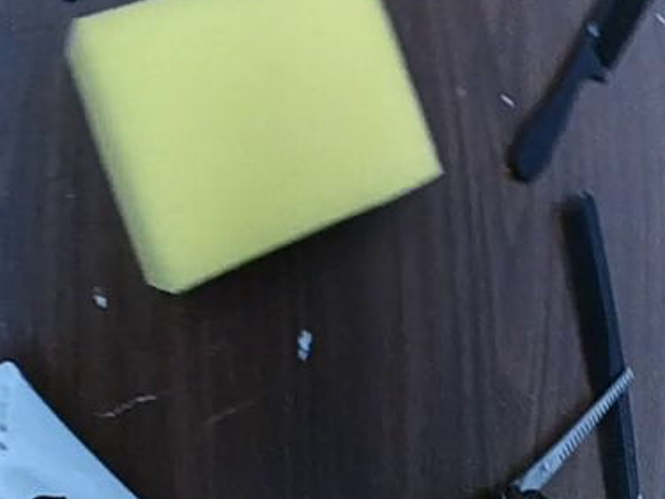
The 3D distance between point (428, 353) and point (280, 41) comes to 119 millimetres.
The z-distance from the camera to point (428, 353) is 210 millimetres.
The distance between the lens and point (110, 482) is 135 millimetres.
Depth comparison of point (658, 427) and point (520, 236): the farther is point (658, 427).
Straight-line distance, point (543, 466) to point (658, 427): 104 millimetres.
